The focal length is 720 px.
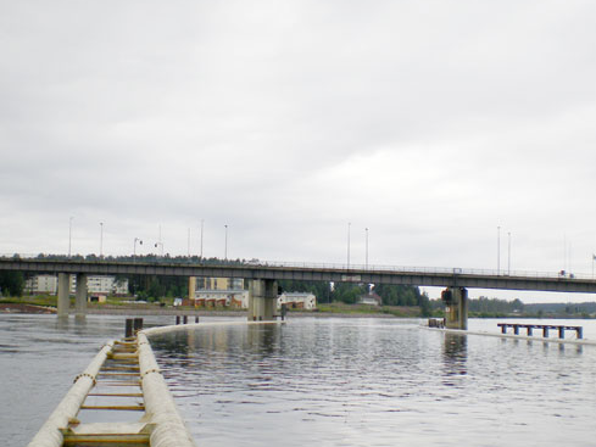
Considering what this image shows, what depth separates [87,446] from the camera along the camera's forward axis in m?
15.2

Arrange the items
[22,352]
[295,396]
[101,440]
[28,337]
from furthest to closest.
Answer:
1. [28,337]
2. [22,352]
3. [295,396]
4. [101,440]

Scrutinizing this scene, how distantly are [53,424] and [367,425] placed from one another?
27.5ft

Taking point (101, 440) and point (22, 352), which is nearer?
point (101, 440)

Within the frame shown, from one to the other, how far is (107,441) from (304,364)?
84.9ft

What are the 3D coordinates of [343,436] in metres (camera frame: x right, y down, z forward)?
(1.12, 5.30, 17.67)

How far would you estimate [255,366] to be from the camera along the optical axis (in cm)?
3872

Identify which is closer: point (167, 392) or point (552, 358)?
point (167, 392)

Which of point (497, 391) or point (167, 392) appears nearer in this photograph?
point (167, 392)

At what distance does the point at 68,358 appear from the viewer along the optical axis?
4138 centimetres

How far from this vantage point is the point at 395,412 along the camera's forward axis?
22246 millimetres

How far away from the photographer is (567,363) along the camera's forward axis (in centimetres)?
4665

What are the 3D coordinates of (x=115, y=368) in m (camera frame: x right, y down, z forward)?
(-9.18, 7.31, 35.77)

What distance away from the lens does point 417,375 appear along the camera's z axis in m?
36.1

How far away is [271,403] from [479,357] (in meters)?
31.5

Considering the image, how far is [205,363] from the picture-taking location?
128 feet

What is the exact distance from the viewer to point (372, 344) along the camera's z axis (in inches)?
2663

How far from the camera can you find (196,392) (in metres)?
25.8

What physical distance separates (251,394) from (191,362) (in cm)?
1400

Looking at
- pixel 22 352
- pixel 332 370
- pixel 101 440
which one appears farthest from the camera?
pixel 22 352

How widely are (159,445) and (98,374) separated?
18.8m

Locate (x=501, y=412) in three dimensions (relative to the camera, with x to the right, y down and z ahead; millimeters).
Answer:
(6508, 6067, 22863)

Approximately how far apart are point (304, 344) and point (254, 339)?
6.75 metres
